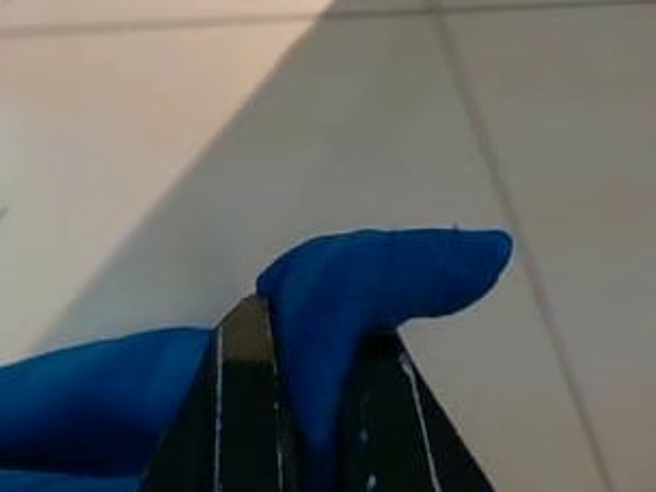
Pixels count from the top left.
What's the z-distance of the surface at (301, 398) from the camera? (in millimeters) I'd say 82 mm.
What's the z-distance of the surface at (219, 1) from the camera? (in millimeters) I'd say 883 mm.
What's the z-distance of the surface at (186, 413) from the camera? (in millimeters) I'd say 80 mm.
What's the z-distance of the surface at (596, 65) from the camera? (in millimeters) I'd say 987 mm.
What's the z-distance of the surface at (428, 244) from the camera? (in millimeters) I'd say 97 mm.
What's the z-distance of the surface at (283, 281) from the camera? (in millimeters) I'd say 94 mm.
